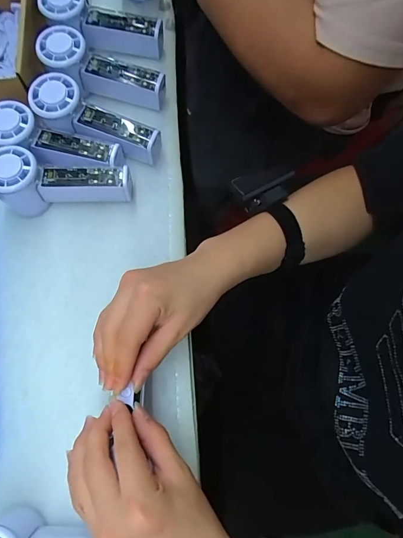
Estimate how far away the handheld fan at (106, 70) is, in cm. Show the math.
Opposite edges: (36, 40), (163, 103)
Real size ≈ 17.7 cm
Size in the image = √((163 - 36)² + (103 - 40)²) = 142 px
Focal length ≈ 340 px
Depth = focal length · real size / size in the image = 340 · 17.7 / 142 = 42.4 cm
